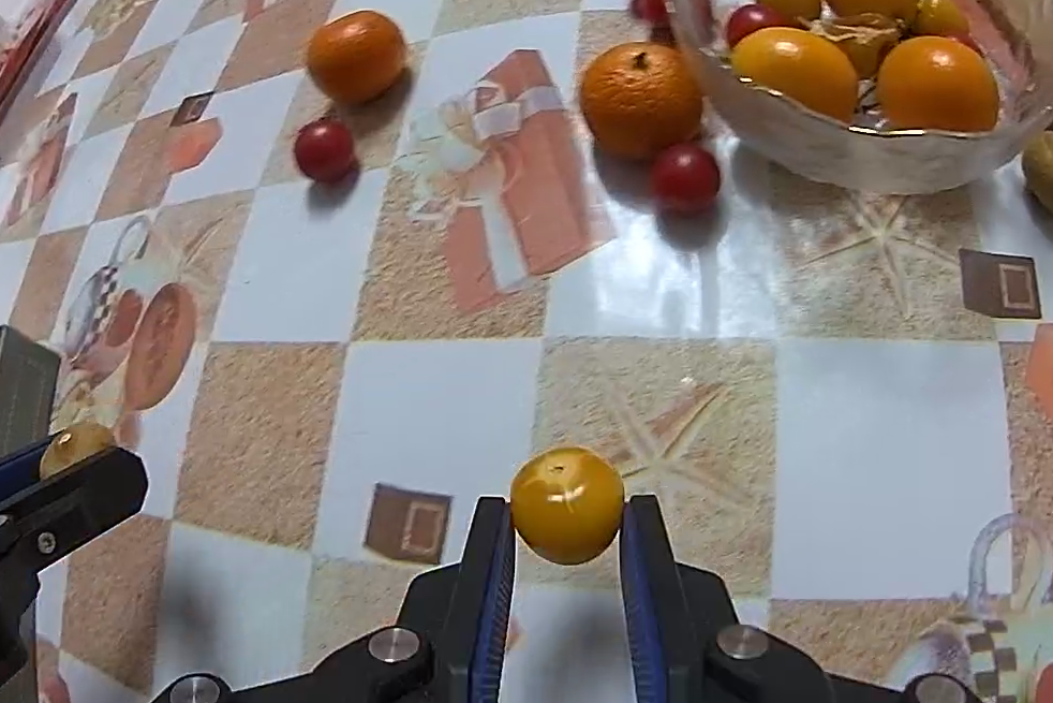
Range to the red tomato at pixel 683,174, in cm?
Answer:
roughly 17.1 centimetres
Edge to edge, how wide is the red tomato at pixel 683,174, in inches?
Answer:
roughly 0.7 inches
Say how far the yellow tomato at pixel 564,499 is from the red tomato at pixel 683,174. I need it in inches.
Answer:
roughly 3.9 inches
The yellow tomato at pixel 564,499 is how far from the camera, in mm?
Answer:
roughly 111 millimetres
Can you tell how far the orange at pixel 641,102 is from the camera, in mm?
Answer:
roughly 171 millimetres
